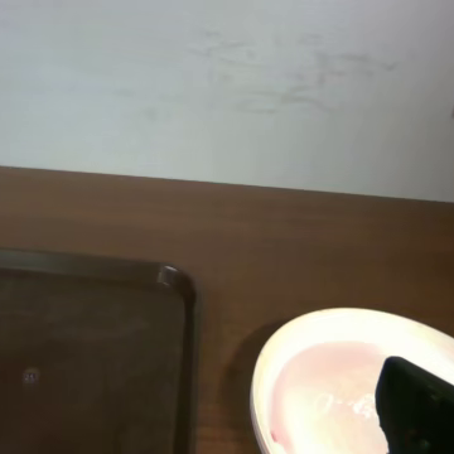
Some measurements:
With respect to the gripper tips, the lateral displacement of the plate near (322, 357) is 11.0 centimetres to the right.
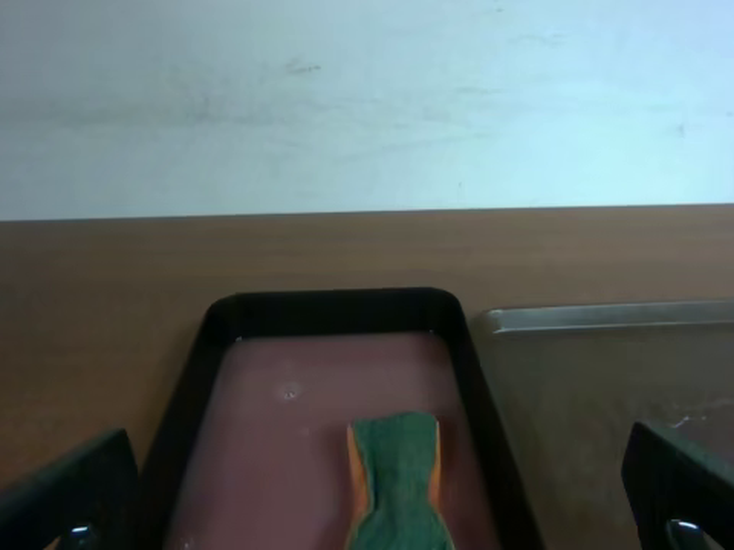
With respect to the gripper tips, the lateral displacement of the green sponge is 0.5 centimetres to the right.
